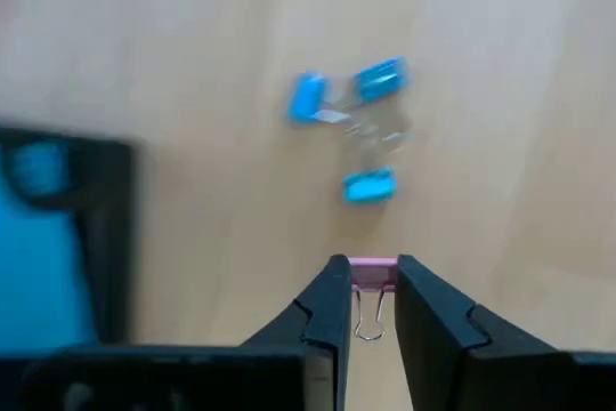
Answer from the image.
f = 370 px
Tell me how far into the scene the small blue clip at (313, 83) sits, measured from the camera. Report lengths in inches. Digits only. 4.6
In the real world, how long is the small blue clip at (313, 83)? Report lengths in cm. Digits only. 1.6
